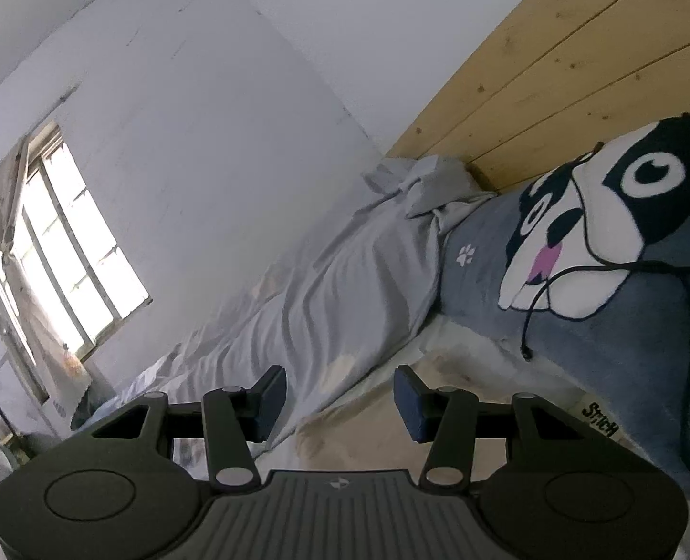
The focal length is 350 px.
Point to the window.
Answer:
(62,252)

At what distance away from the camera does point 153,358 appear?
4.385 feet

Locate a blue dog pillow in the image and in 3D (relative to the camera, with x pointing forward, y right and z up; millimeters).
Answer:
(601,323), at (221, 198, -32)

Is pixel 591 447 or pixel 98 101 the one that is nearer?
pixel 591 447

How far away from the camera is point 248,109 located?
1378 mm

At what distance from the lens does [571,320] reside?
0.258 m

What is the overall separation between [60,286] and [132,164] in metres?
0.697

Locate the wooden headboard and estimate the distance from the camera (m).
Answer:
(577, 85), 0.432 m

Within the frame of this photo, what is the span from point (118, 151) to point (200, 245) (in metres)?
0.631

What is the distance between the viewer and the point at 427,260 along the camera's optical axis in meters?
0.747

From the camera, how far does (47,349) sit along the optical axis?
1146 millimetres

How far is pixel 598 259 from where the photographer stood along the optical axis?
0.791 ft

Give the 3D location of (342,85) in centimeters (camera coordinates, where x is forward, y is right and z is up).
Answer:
(128.9, -0.5, 78.7)

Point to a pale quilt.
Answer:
(339, 290)

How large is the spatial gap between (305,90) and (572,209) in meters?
1.393

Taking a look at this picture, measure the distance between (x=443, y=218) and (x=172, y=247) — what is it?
1103 millimetres

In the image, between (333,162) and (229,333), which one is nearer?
(229,333)

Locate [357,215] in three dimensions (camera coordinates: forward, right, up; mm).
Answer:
(1056, 38, 194)

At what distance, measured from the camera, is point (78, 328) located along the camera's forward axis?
1.339 meters

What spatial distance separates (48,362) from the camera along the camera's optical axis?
3.710 feet
